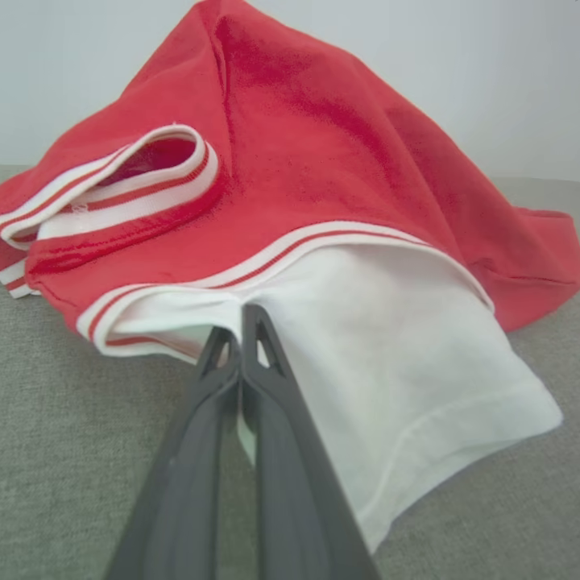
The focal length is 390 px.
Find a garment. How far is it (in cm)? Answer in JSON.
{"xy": [261, 184], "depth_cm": 17.0}
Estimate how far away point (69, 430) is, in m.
0.15
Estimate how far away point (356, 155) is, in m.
0.17
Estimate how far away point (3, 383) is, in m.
0.16
